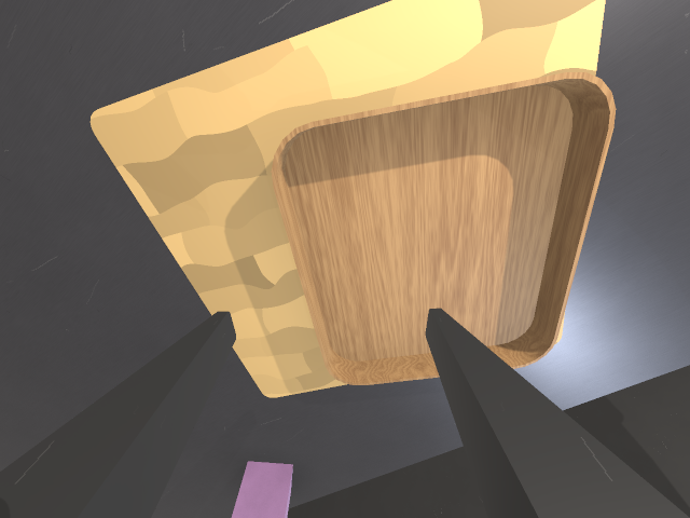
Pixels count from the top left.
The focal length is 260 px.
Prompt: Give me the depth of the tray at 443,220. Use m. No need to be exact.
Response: 0.19

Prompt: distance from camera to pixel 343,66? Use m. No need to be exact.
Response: 0.15

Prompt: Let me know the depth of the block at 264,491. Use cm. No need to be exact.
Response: 31

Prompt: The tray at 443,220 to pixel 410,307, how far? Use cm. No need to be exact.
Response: 8

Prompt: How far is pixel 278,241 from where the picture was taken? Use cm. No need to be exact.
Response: 20

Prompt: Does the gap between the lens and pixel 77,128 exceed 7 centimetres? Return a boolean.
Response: true

